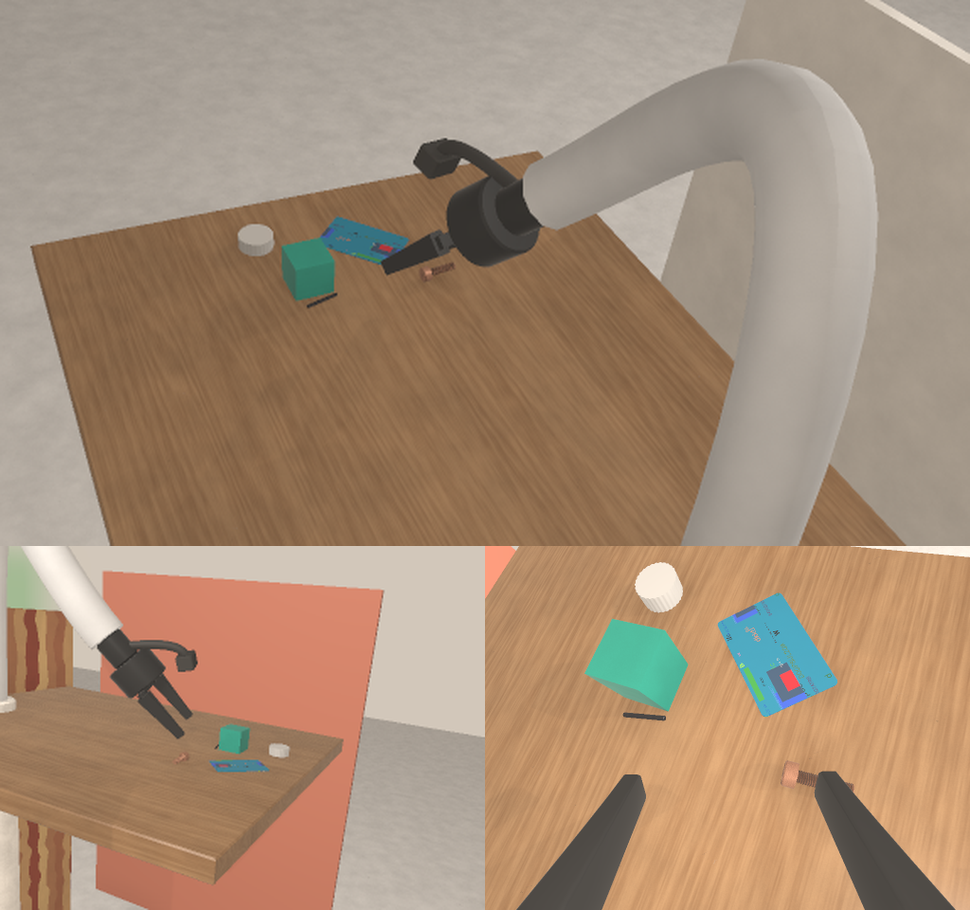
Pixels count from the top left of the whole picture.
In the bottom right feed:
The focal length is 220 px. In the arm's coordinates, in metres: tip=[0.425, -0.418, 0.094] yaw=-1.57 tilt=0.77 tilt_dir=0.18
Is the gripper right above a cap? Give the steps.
Cap: at (659, 587)
Going straight down, the gripper lands at: (743, 783)
Gap right in the picture ≈ -0.059 m
Gap up in the picture ≈ 0.151 m
Picture right, in the arm's axes = (cos(yaw), sin(yaw)) = (cos(-1.57), sin(-1.57)) = (0.001, -1.000)
Picture up, in the arm's axes = (-sin(yaw), cos(yaw)) = (1.000, 0.001)
Move = gap right × picture right + gap up × picture up = -0.059 × (0.001, -1.000) + 0.151 × (1.000, 0.001) = (0.151, 0.059) m
Goal = tip + move = (0.425, -0.418) + (0.151, 0.059) = (0.576, -0.359) m
Length of the move = √(0.151² + 0.059²) = 0.162 m
Lined up (within 0.02 m)? 0.162 ≥ 0.02, so no
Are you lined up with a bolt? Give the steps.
Bolt: at (801, 776)
Going straight down, the gripper lands at: (743, 783)
Gap right in the picture ≈ 0.035 m
Gap up in the picture ≈ 0.003 m
Picture right, in the arm's axes = (cos(yaw), sin(yaw)) = (cos(-1.57), sin(-1.57)) = (0.001, -1.000)
Picture up, in the arm's axes = (-sin(yaw), cos(yaw)) = (1.000, 0.001)
Move = gap right × picture right + gap up × picture up = 0.035 × (0.001, -1.000) + 0.003 × (1.000, 0.001) = (0.003, -0.035) m
Goal = tip + move = (0.425, -0.418) + (0.003, -0.035) = (0.428, -0.453) m
Length of the move = √(0.003² + (-0.035)²) = 0.035 m
Lined up (within 0.02 m)? 0.035 ≥ 0.02, so no
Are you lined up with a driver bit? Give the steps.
Driver bit: at (644, 715)
Going straight down, the gripper lands at: (743, 783)
Gap right in the picture ≈ -0.070 m
Gap up in the picture ≈ 0.049 m
Picture right, in the arm's axes = (cos(yaw), sin(yaw)) = (cos(-1.57), sin(-1.57)) = (0.001, -1.000)
Picture up, in the arm's axes = (-sin(yaw), cos(yaw)) = (1.000, 0.001)
Move = gap right × picture right + gap up × picture up = -0.070 × (0.001, -1.000) + 0.049 × (1.000, 0.001) = (0.049, 0.070) m
Goal = tip + move = (0.425, -0.418) + (0.049, 0.070) = (0.474, -0.348) m
Length of the move = √(0.049² + 0.070²) = 0.085 m
Lined up (within 0.02 m)? 0.085 ≥ 0.02, so no
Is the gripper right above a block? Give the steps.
Block: at (638, 664)
Going straight down, the gripper lands at: (743, 783)
Gap right in the picture ≈ -0.054 m
Gap up in the picture ≈ 0.068 m
Picture right, in the arm's axes = (cos(yaw), sin(yaw)) = (cos(-1.57), sin(-1.57)) = (0.001, -1.000)
Picture up, in the arm's axes = (-sin(yaw), cos(yaw)) = (1.000, 0.001)
Move = gap right × picture right + gap up × picture up = -0.054 × (0.001, -1.000) + 0.068 × (1.000, 0.001) = (0.068, 0.054) m
Goal = tip + move = (0.425, -0.418) + (0.068, 0.054) = (0.493, -0.364) m
Length of the move = √(0.068² + 0.054²) = 0.087 m
Lined up (within 0.02 m)? 0.087 ≥ 0.02, so no
